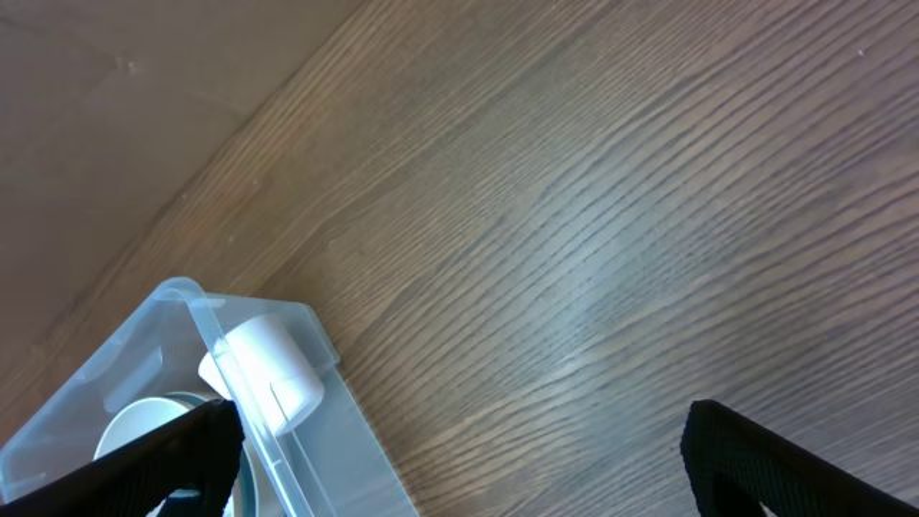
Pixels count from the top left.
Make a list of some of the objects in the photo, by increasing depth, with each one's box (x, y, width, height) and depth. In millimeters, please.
- clear plastic bin: [0, 279, 416, 238]; 365 mm
- white cup: [198, 315, 127, 120]; 371 mm

